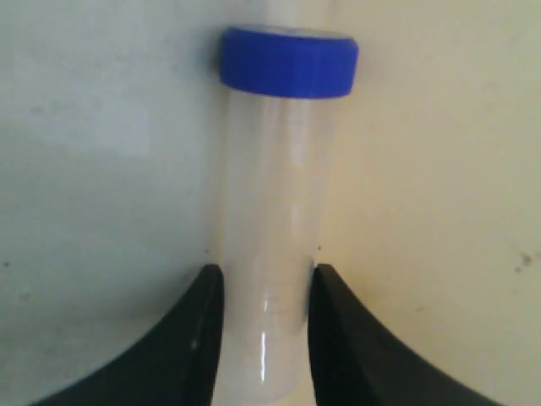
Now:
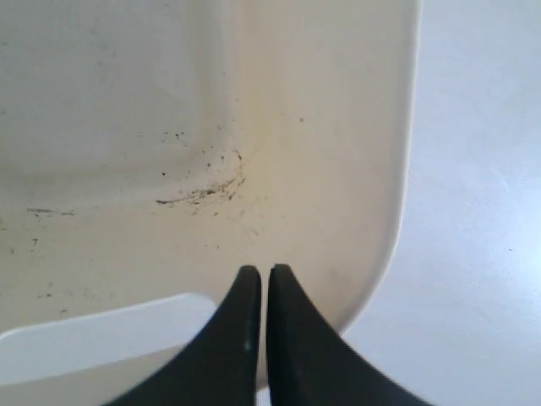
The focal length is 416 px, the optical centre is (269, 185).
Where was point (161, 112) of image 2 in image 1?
out of view
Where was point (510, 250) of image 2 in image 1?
out of view
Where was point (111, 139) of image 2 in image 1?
out of view
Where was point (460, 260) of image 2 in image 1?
out of view
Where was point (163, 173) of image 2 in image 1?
out of view
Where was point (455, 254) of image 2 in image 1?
out of view
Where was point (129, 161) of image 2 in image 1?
out of view
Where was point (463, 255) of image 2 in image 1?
out of view
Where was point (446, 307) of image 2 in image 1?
out of view
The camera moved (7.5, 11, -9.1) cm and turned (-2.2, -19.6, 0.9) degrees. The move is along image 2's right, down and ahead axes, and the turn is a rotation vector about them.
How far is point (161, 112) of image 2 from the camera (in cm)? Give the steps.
Match in image 1: out of view, so can't triangulate
Estimated depth ≈ 22.7 cm
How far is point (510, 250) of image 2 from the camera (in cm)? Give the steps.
Match in image 1: out of view, so can't triangulate
Estimated depth ≈ 34.0 cm
